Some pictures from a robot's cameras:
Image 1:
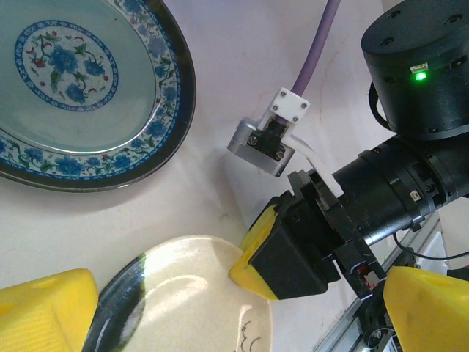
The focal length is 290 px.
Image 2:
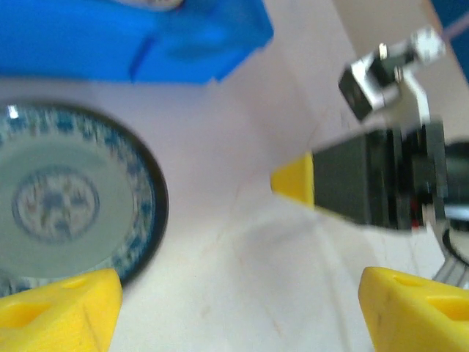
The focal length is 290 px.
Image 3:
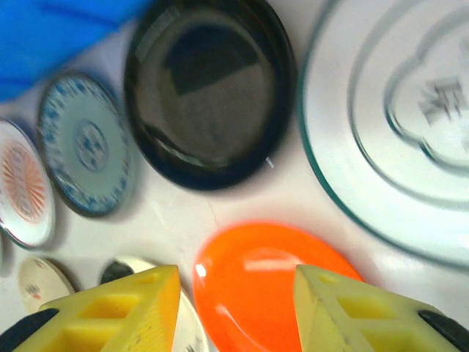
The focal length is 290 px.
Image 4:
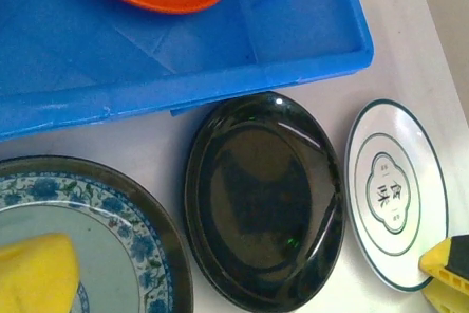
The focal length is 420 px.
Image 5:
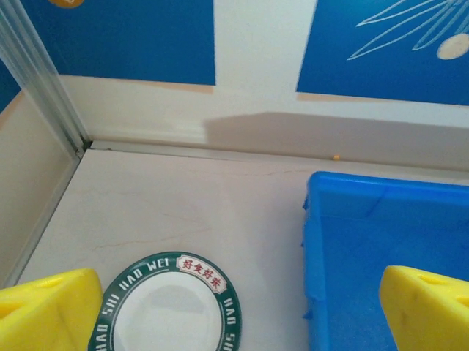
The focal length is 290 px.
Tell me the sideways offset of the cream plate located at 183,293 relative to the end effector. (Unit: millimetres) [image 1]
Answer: Left by 38 mm.
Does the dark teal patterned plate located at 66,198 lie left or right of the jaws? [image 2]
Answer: Left.
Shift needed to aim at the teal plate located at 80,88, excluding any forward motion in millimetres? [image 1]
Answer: Left by 94 mm, then up by 45 mm.
